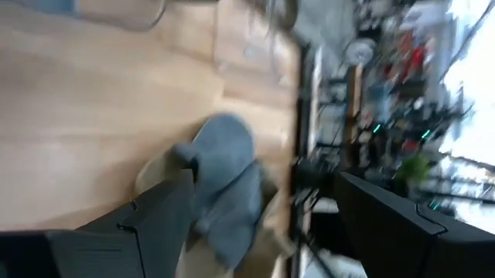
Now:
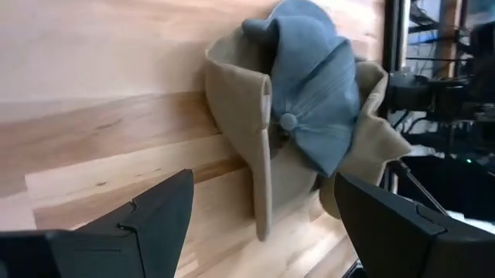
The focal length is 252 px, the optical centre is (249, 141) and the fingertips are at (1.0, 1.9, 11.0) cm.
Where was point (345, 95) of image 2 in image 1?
[248, 206]
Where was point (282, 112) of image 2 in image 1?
[198, 217]
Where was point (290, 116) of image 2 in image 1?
[204, 222]
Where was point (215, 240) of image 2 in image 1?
out of view
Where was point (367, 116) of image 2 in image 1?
[263, 225]
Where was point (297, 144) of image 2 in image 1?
[209, 242]
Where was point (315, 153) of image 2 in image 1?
[223, 249]
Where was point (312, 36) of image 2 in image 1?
[226, 164]
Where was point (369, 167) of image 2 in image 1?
[266, 260]
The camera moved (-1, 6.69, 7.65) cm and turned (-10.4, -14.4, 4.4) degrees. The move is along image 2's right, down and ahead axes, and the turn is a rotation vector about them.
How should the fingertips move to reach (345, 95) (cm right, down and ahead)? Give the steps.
Same point in image 1: (248, 206)
Lens distortion: small
Without the rotation = (248, 206) rotated by (10.4, 14.4, -4.4) degrees = (315, 157)
Shift in y = 157 - 95 = 62 px
Pixels from centre = 157 - 141 = 16 px
Depth = (focal length * move down - pixels from centre * move ahead) / shift = (252 * 6.69 - 16 * 7.65) / 62 = (1685.88 - 122.4) / 62 = 1563.48 / 62 = 25.2 cm
Right of the camera = (x - centre x) * depth / focal length = (345 - 249) * 25.2 / 252 = 9.6 cm
Down from the camera = (y - centre y) * depth / focal length = (95 - 141) * 25.2 / 252 = -4.6 cm
Offset = (right, down, depth) - fingertips = (9.6, -4.6, 25.2) - (1.0, 1.9, 11.0) = (8.6, -6.5, 14.2) cm
If I closed now, would that point be between the fingertips? no
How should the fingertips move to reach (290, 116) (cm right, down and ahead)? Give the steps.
Same point in image 1: (204, 222)
Lens distortion: small
Without the rotation = (204, 222) rotated by (10.4, 14.4, -4.4) degrees = (273, 174)
Shift in y = 174 - 116 = 58 px
Pixels from centre = 174 - 141 = 33 px
Depth = (focal length * move down - pixels from centre * move ahead) / shift = (252 * 6.69 - 33 * 7.65) / 58 = (1685.88 - 252.45) / 58 = 1433.43 / 58 = 24.7 cm
Right of the camera = (x - centre x) * depth / focal length = (290 - 249) * 24.7 / 252 = 4.0 cm
Down from the camera = (y - centre y) * depth / focal length = (116 - 141) * 24.7 / 252 = -2.5 cm
Offset = (right, down, depth) - fingertips = (4.0, -2.5, 24.7) - (1.0, 1.9, 11.0) = (3.0, -4.4, 13.7) cm
If I closed now, would that point be between the fingertips? no
